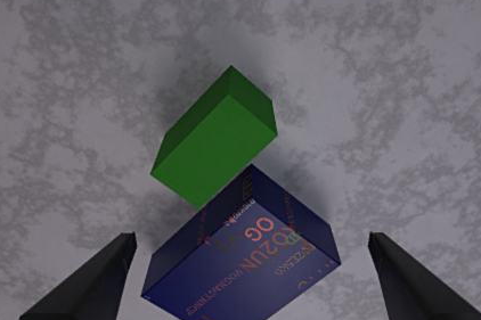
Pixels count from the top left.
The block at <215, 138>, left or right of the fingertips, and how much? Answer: For the block at <215, 138>: 17mm left.
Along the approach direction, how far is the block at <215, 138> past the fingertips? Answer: The block at <215, 138>: 32mm.
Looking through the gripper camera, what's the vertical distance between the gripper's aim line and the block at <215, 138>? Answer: The block at <215, 138> is 30mm up.
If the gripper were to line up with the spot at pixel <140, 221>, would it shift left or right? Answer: Left, no doubt.
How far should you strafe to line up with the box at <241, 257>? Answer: I'd say 6mm left.
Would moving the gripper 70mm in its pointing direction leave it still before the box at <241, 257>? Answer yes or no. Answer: no
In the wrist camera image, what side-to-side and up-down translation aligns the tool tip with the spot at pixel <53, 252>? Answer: 132mm left and 77mm down should do it.
